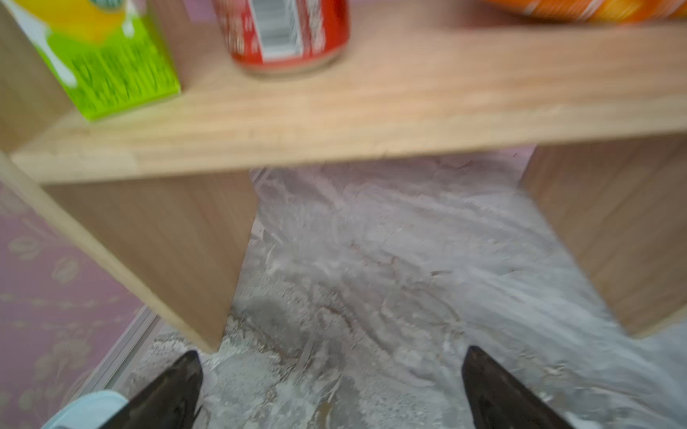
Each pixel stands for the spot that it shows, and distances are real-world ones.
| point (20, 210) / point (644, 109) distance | 402 mm |
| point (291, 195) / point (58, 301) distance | 269 mm |
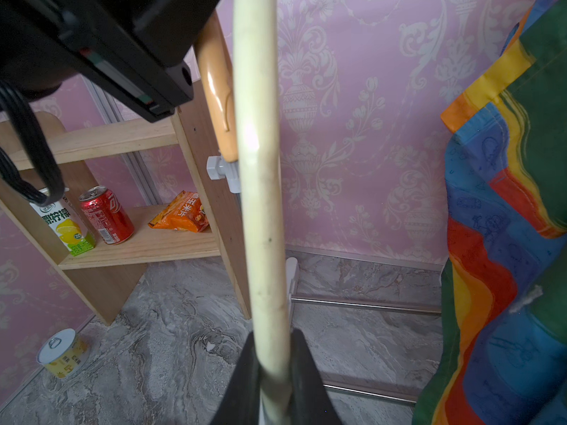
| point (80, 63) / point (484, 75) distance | 307 mm |
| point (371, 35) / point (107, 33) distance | 481 mm |
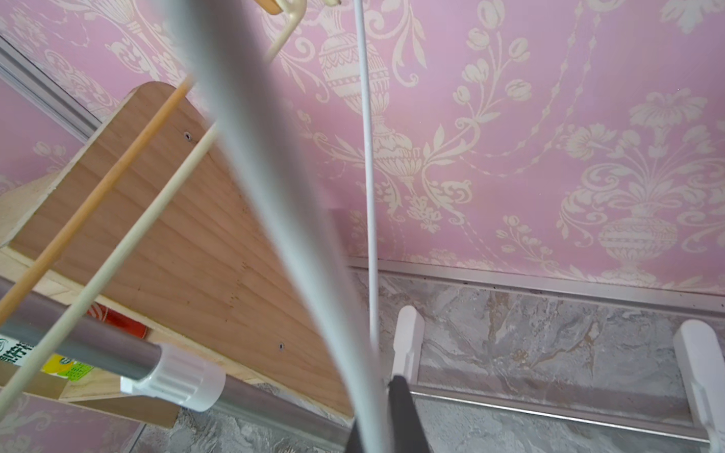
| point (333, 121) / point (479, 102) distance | 185 mm |
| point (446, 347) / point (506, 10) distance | 453 mm |
